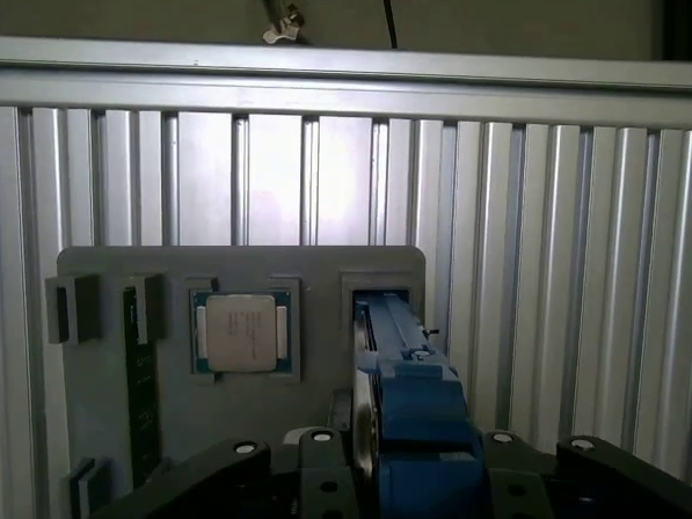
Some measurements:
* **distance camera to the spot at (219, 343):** 0.244 m.
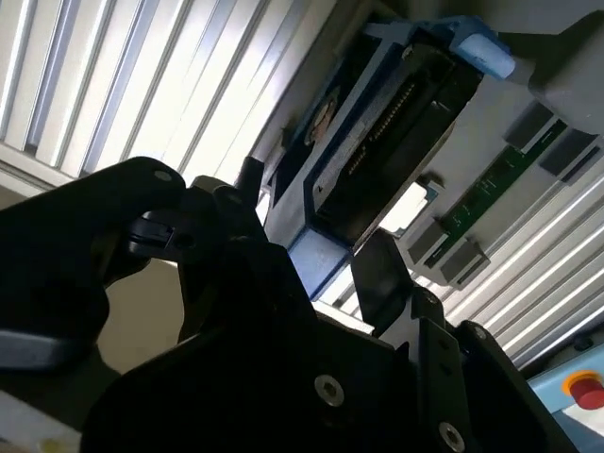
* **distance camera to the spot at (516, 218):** 0.293 m.
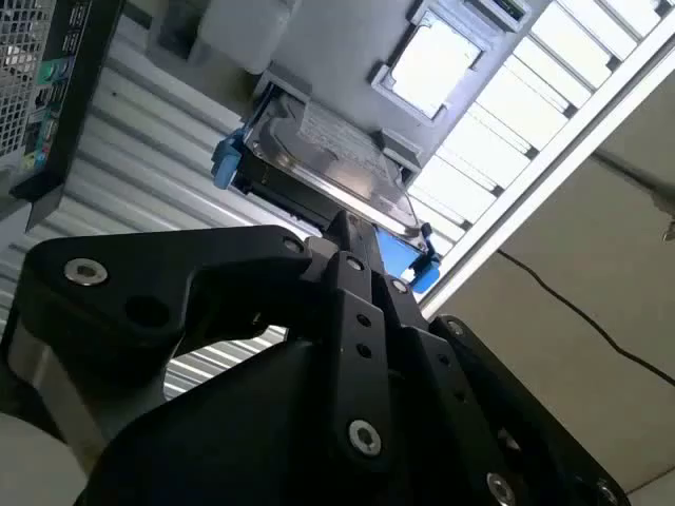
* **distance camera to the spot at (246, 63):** 0.166 m.
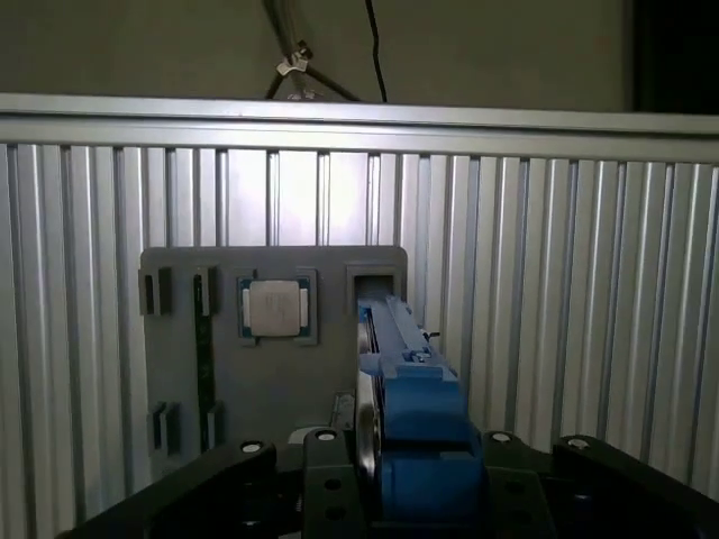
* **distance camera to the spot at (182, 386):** 0.350 m.
